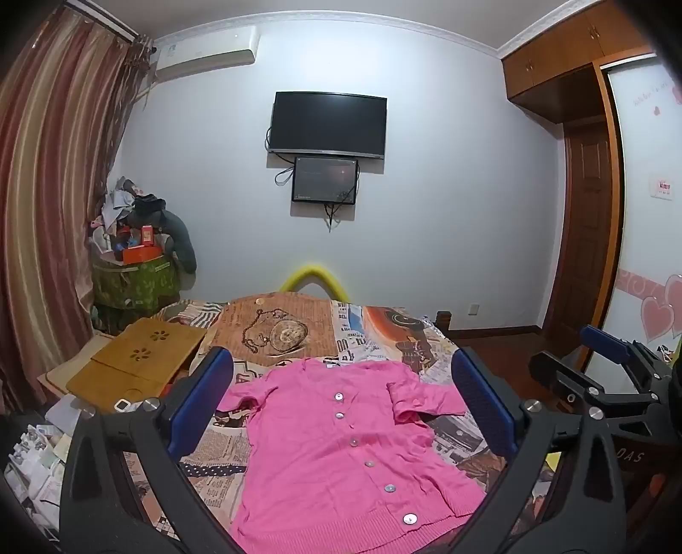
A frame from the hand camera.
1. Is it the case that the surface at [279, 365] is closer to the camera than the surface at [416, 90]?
yes
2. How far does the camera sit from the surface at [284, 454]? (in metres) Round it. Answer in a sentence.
The surface at [284, 454] sits about 0.3 m away.
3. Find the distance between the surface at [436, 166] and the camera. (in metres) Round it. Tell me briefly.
1.6 m.
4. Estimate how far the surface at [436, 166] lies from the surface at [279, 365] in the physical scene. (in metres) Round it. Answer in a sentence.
That's roughly 1.6 m.
